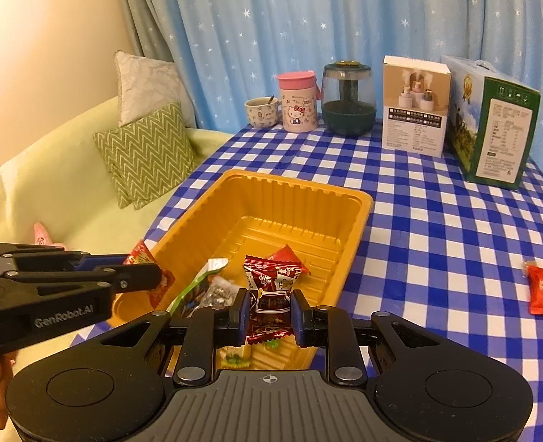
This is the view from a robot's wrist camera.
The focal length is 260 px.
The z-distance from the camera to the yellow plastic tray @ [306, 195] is 352 mm.
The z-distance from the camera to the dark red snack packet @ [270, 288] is 139 mm.
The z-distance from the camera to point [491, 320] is 219 mm.
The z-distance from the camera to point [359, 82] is 504 mm.
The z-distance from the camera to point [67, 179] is 957 mm.
